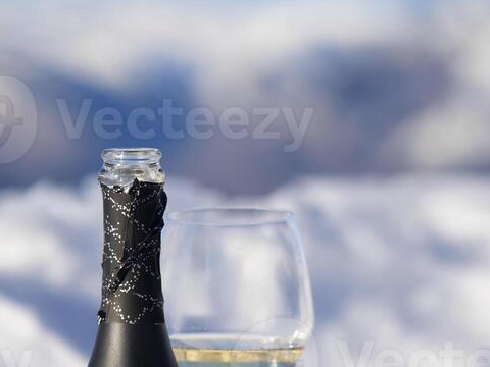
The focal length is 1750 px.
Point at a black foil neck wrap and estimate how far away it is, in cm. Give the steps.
Location: (133, 254)
Endpoints: (130, 324), (136, 179)
Span in pixels = sqrt((136 - 130)^2 + (324 - 179)^2) = 145 px
Actual span: about 7.1 cm
Depth = focal length * actual span / span in pixels = 1750 * 7.1 / 145 = 85.7 cm
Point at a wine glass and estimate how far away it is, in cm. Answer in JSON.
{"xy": [237, 332], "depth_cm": 97.0}
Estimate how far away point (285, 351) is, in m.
0.97
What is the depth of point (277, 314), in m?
0.97
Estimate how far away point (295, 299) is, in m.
0.98
